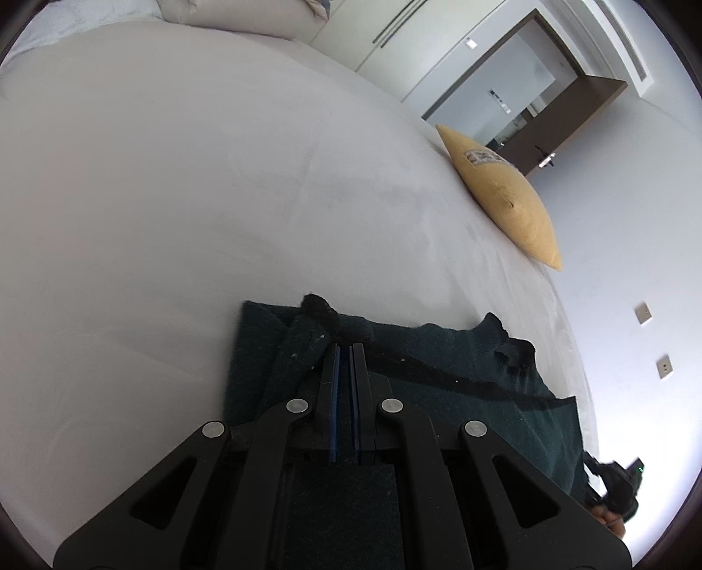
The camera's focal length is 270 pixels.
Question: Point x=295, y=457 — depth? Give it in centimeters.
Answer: 6.4 centimeters from the camera.

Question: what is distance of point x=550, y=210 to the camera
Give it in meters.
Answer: I'd estimate 1.691 meters.

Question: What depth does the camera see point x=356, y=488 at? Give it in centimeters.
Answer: 9.6 centimeters or so.

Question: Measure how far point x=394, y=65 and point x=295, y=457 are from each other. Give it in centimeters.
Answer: Approximately 219.6 centimeters.

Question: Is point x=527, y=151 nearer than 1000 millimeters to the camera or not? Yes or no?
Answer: No.

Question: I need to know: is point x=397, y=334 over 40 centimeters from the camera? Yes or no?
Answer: No.

